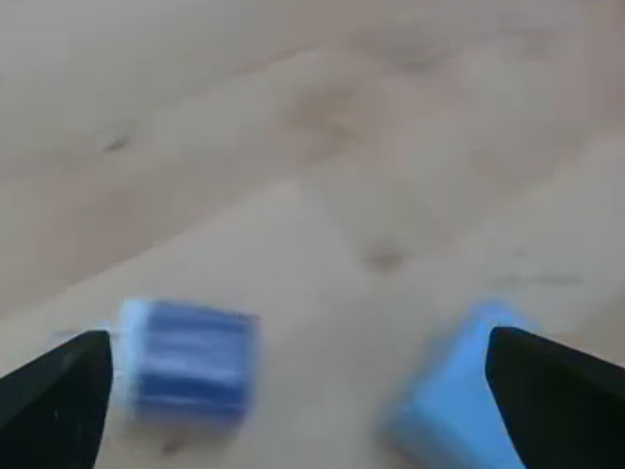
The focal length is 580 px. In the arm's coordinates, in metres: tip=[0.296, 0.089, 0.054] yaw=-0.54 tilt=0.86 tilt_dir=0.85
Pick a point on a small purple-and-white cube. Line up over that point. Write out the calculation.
Small purple-and-white cube: pixel (187, 363)
Spot straight below the gripper: (252, 398)
Offset right in the image ≈ -0.017 m
Offset up in the image ≈ 0.006 m
Image right, in the arm's axes = (cos(yaw), sin(yaw)) = (cos(-0.54), sin(-0.54)) = (0.858, -0.514)
Image up, in the arm's axes = (-sin(yaw), cos(yaw)) = (0.514, 0.858)
Move = offset right × image right + offset up × image up = -0.017 × (0.858, -0.514) + 0.006 × (0.514, 0.858) = (-0.012, 0.014) m
Goal = tip + move = (0.296, 0.089) + (-0.012, 0.014) = (0.284, 0.103) m
Length of the move = √((-0.012)² + 0.014²) = 0.018 m
Lined up to begin with (within 0.02 m)? 0.018 < 0.02, so yes
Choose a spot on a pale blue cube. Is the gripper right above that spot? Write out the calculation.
Pale blue cube: pixel (467, 412)
Spot straight below the gripper: (252, 398)
Offset right in the image ≈ 0.054 m
Offset up in the image ≈ -0.003 m
Image right, in the arm's axes = (cos(yaw), sin(yaw)) = (cos(-0.54), sin(-0.54)) = (0.858, -0.514)
Image up, in the arm's axes = (-sin(yaw), cos(yaw)) = (0.514, 0.858)
Move = offset right × image right + offset up × image up = 0.054 × (0.858, -0.514) + (-0.003) × (0.514, 0.858) = (0.045, -0.030) m
Goal = tip + move = (0.296, 0.089) + (0.045, -0.030) = (0.341, 0.059) m
Length of the move = √(0.045² + (-0.030)²) = 0.054 m
Lined up (within 0.02 m)? 0.054 ≥ 0.02, so no
